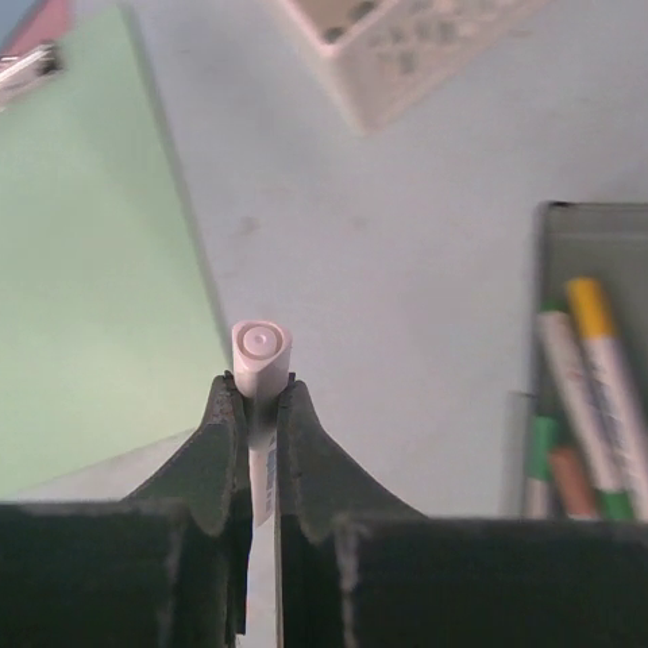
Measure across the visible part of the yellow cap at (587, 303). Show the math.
Real span ~ 3.0 cm
Opposite edges: (579, 278), (599, 337)
Apparent span = sqrt((599 - 579)**2 + (337 - 278)**2) = 62 px
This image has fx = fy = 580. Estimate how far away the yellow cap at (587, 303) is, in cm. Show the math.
Distance = focal length * real span / apparent span = 580 * 3.0 / 62 = 28.1 cm
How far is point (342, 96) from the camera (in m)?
0.30
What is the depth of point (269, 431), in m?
0.10
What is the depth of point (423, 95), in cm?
33.7
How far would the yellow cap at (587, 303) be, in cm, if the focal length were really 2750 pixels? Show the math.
Distance = focal length * real span / apparent span = 2750 * 3.0 / 62 = 133.1 cm
